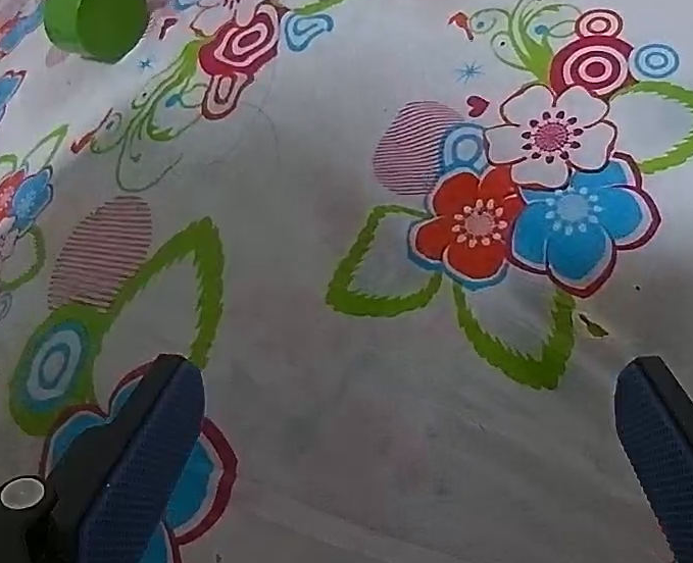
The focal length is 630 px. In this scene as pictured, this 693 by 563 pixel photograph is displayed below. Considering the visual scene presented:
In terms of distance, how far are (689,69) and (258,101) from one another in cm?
16.7

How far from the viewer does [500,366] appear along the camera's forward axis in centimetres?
15.4

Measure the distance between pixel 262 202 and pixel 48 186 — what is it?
14.9cm

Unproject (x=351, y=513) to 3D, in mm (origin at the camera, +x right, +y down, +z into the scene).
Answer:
(0, 59, 151)

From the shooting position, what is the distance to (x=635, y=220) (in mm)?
155

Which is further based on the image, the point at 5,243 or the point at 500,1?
the point at 5,243

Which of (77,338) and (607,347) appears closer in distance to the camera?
(607,347)

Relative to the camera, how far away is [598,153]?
0.17m

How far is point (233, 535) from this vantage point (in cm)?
16.2

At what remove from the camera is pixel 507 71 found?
0.20m

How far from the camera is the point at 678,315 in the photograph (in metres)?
0.14

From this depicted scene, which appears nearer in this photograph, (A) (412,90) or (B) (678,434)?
(B) (678,434)

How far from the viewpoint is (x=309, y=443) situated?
0.546ft

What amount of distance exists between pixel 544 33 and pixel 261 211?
0.392 ft

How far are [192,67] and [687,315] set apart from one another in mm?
249

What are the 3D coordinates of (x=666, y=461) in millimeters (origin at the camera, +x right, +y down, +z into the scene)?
(50, 31, 89)

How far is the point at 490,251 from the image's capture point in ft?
0.56

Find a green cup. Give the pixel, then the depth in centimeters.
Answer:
[94, 16], 31.2 centimeters
